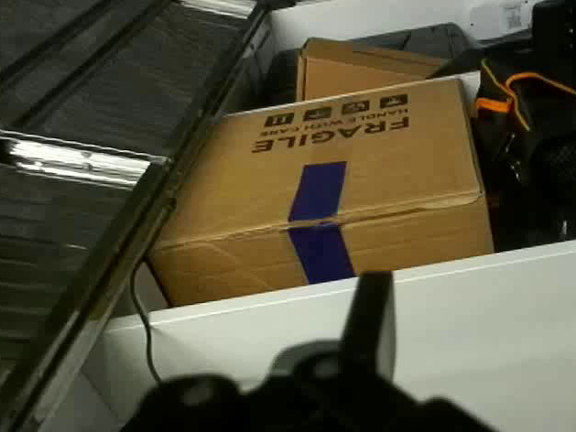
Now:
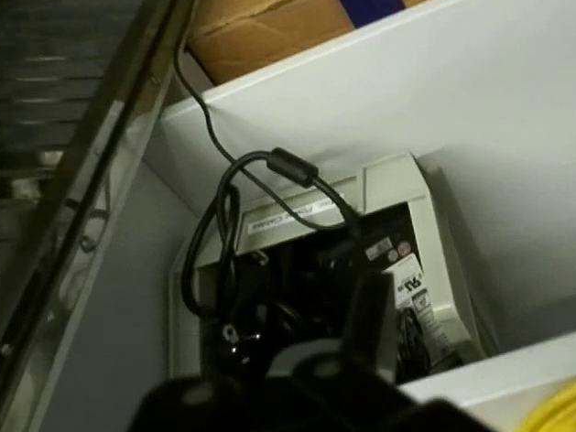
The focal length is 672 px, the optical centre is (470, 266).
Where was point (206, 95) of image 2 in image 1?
[152, 317]
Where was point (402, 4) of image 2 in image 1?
[346, 254]
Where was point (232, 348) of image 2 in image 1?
out of view
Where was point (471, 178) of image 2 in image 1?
hidden
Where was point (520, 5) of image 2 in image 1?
[443, 292]
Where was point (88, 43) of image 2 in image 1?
[54, 245]
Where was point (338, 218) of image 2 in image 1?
out of view
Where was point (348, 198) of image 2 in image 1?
hidden
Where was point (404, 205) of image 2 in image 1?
out of view
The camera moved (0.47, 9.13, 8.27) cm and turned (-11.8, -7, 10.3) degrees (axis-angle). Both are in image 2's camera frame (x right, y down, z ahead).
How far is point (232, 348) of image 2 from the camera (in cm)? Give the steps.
In image 1: out of view, so can't triangulate
Depth by eye ≈ 49.4 cm
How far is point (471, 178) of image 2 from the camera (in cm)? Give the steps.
In image 1: hidden, so can't triangulate
Depth by eye ≈ 60.0 cm
